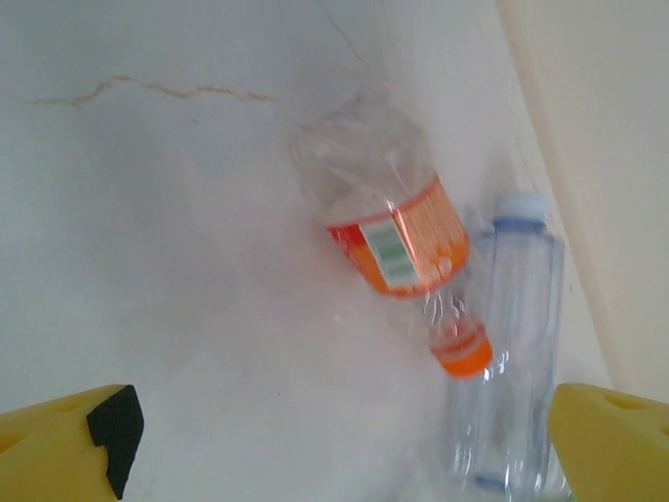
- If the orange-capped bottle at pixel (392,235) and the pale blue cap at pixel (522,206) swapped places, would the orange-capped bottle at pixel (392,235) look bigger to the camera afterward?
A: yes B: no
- B
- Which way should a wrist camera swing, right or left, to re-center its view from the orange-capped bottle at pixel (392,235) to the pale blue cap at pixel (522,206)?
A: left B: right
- B
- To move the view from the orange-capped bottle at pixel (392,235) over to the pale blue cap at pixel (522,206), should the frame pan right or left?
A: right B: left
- A
